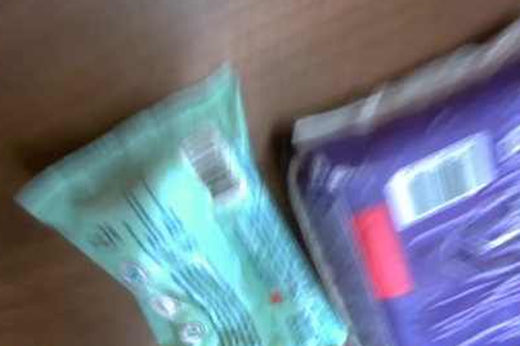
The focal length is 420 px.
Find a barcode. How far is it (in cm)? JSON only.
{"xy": [448, 175], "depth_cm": 13.4}
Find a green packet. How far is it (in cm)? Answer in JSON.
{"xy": [156, 200], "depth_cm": 14.6}
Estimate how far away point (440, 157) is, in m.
0.131
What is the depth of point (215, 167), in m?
0.147
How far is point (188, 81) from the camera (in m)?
0.161
